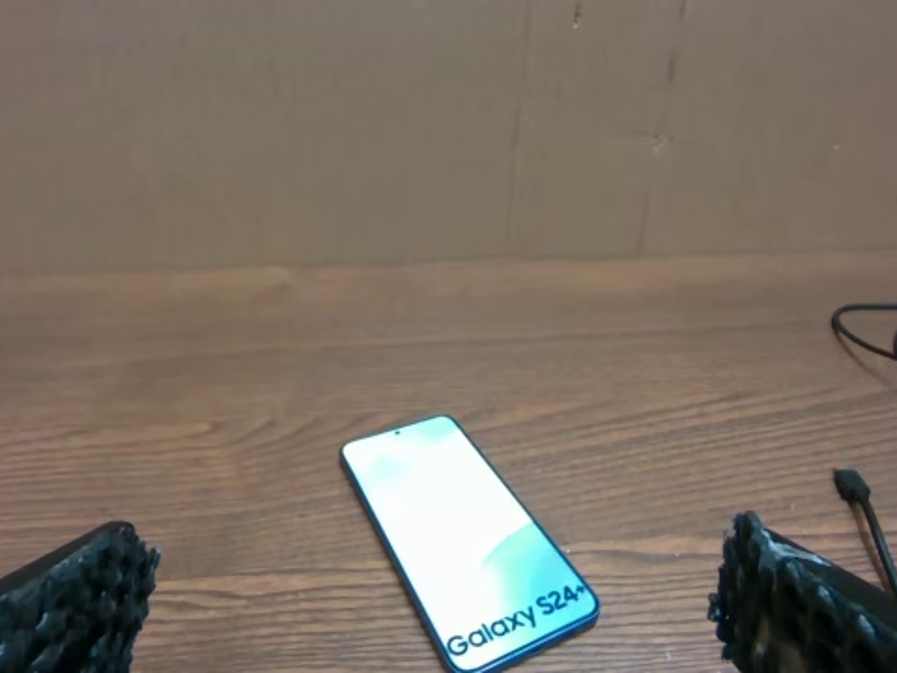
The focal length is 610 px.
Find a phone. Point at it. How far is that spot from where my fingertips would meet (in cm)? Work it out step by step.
Where the fingertips would meet: pixel (435, 552), depth ≈ 9.5 cm
Phone: pixel (503, 597), depth ≈ 27.5 cm
Forward = object depth − fingertip depth = 27.5 − 9.5 = 18.0 cm
Right of the fingertips ≈ 2.9 cm
Down from the fingertips ≈ 8.4 cm
Total distance = √(forward² + right² + down²) = √(18.0² + 2.9² + 8.4²) = 20.1 cm
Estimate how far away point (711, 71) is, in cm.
57.5
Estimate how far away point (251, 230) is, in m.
0.591
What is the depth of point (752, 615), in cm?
8.7
